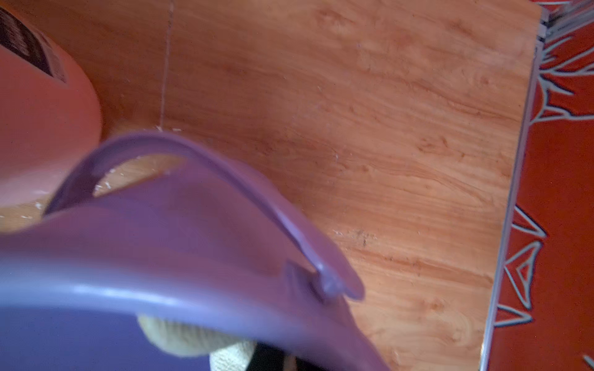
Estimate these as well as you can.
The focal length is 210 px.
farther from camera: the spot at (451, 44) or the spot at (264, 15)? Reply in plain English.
The spot at (451, 44) is more distant.
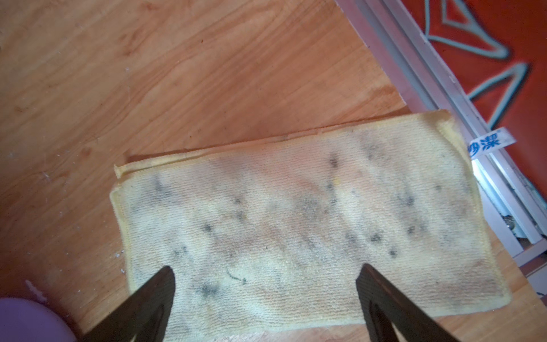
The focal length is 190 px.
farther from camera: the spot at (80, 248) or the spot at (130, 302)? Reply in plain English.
The spot at (80, 248) is more distant.
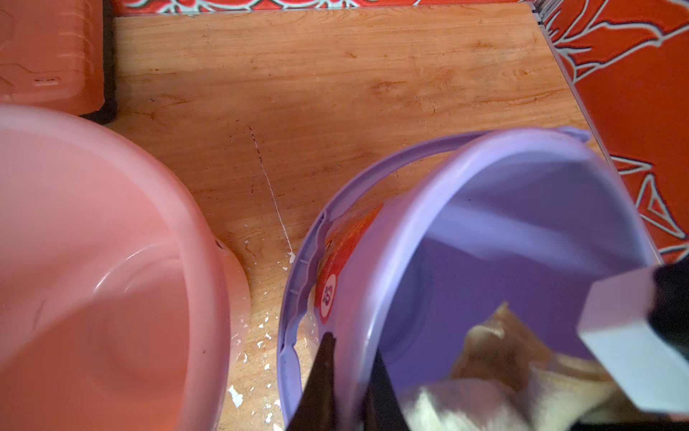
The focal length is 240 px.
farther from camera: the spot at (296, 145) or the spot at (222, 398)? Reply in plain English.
The spot at (296, 145) is more distant.
